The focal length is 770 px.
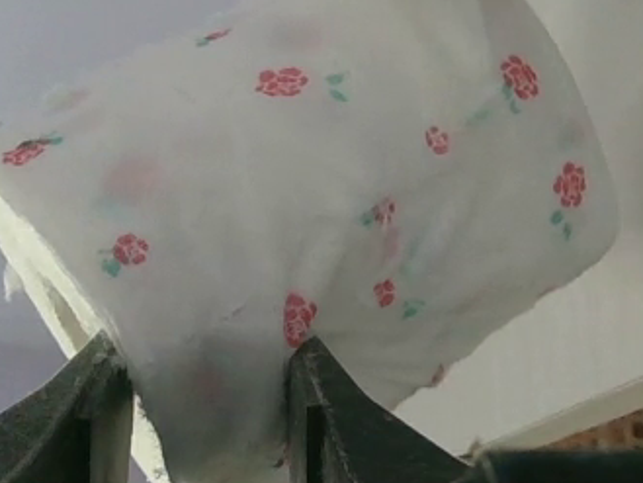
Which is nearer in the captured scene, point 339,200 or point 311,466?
point 311,466

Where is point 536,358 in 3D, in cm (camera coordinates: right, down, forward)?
(6.9, 3.8, 25.7)

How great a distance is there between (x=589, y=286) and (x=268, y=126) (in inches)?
5.28

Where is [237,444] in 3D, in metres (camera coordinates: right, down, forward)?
(-0.016, 0.039, 0.144)

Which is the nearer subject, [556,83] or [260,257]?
[260,257]

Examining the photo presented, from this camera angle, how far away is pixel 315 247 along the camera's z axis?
0.460 ft

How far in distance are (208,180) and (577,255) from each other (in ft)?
0.274

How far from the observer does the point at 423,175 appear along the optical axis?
151 mm

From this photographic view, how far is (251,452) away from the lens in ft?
0.484

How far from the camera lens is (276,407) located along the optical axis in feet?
0.473

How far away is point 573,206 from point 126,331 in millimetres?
98

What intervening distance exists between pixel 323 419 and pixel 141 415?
1.87 inches

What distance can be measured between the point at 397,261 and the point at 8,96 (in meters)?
0.433

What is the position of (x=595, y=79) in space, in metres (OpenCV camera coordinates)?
(0.086, -0.051, 0.252)

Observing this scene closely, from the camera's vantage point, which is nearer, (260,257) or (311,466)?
(311,466)

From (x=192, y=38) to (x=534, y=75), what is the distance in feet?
0.236

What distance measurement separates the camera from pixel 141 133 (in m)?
0.139

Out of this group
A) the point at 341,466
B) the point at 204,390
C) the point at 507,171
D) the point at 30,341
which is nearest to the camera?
the point at 341,466

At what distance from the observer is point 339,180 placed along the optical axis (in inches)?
5.64

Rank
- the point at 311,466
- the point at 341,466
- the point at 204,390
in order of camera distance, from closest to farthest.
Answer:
1. the point at 341,466
2. the point at 311,466
3. the point at 204,390

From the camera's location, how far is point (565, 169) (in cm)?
16.7

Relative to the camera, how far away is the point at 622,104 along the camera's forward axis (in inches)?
9.26

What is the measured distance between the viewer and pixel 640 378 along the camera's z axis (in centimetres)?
20.8
